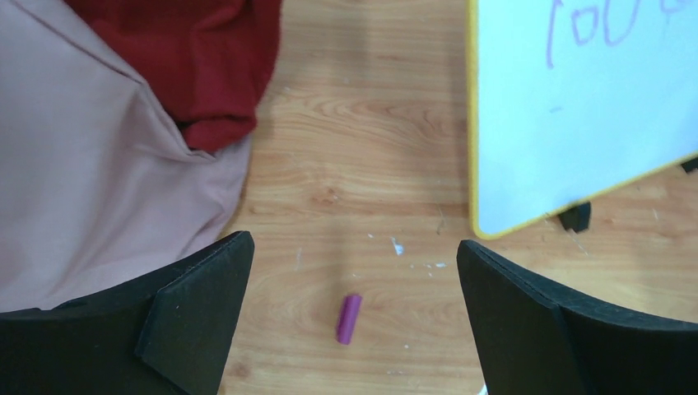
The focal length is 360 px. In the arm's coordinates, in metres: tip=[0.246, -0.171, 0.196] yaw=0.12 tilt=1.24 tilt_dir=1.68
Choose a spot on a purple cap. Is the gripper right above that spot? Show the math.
Purple cap: at (352, 300)
Where the gripper would land: (347, 294)
Offset right in the picture ≈ 0.004 m
Offset up in the picture ≈ -0.007 m
Picture right, in the arm's axes = (cos(yaw), sin(yaw)) = (cos(0.12), sin(0.12)) = (0.993, 0.120)
Picture up, in the arm's axes = (-sin(yaw), cos(yaw)) = (-0.120, 0.993)
Move = offset right * picture right + offset up * picture up = 0.004 * (0.993, 0.120) + (-0.007) * (-0.120, 0.993) = (0.005, -0.006) m
Goal = tip + move = (0.246, -0.171) + (0.005, -0.006) = (0.251, -0.177) m
Distance to move = sqrt(0.005^2 + (-0.006)^2) = 0.008 m
Lined up (within 0.02 m)? 0.008 < 0.02, so yes
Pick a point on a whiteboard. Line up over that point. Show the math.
Whiteboard: at (583, 65)
Where the gripper would land: (347, 294)
Offset right in the picture ≈ 0.157 m
Offset up in the picture ≈ 0.143 m
Picture right, in the arm's axes = (cos(yaw), sin(yaw)) = (cos(0.12), sin(0.12)) = (0.993, 0.120)
Picture up, in the arm's axes = (-sin(yaw), cos(yaw)) = (-0.120, 0.993)
Move = offset right * picture right + offset up * picture up = 0.157 * (0.993, 0.120) + 0.143 * (-0.120, 0.993) = (0.139, 0.161) m
Goal = tip + move = (0.246, -0.171) + (0.139, 0.161) = (0.385, -0.010) m
Distance to move = sqrt(0.139^2 + 0.161^2) = 0.213 m
Lined up to begin with (within 0.02 m)? 0.213 >= 0.02, so no
